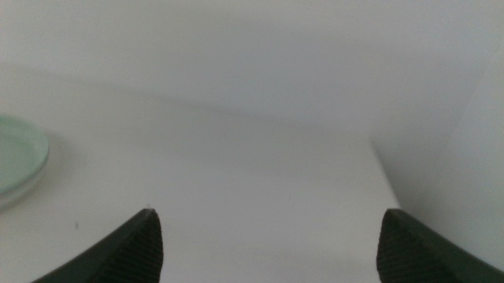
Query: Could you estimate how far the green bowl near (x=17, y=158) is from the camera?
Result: 40.0 centimeters
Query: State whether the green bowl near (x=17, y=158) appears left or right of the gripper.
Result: Left
